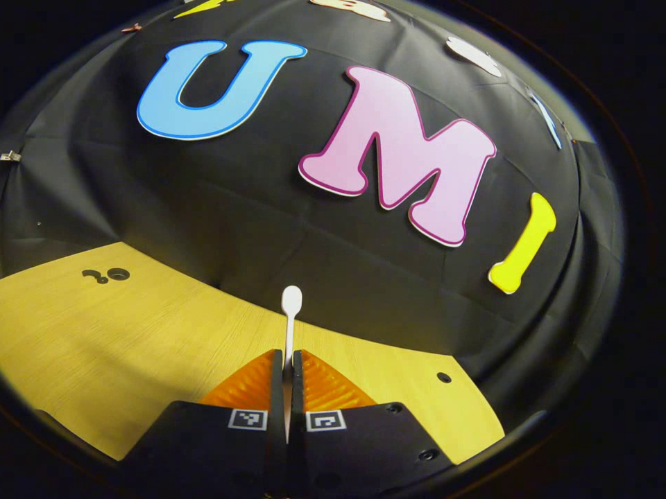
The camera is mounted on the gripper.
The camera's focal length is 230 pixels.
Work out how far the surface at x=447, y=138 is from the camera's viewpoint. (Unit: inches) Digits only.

13.1

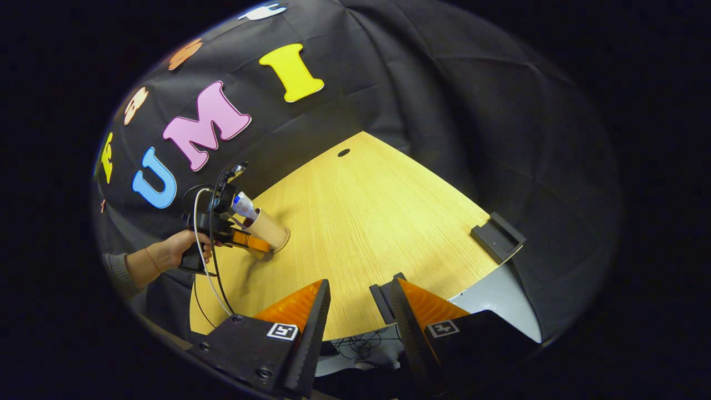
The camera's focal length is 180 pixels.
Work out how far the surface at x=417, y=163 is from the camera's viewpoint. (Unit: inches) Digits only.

14.6

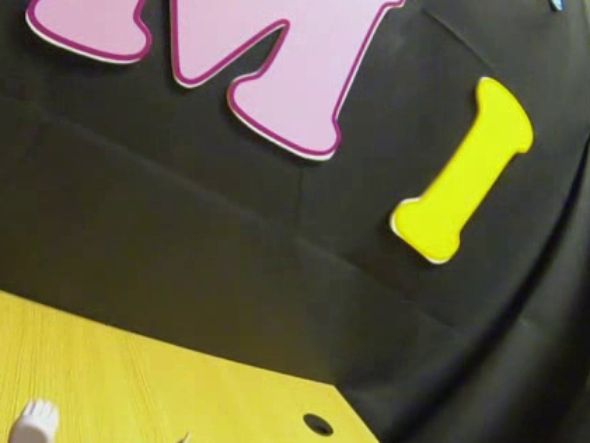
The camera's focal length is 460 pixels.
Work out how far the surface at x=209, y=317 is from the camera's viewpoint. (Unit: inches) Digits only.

22.2

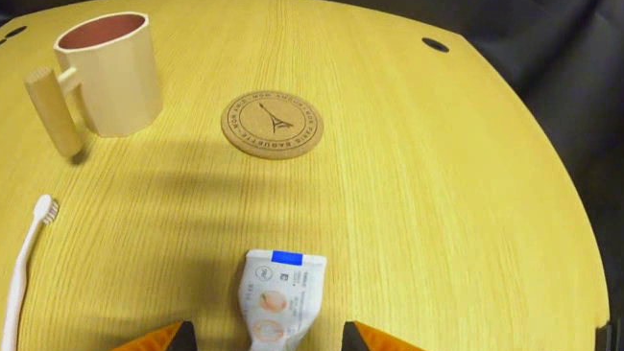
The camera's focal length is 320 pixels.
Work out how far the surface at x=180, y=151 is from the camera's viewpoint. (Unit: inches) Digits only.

9.1

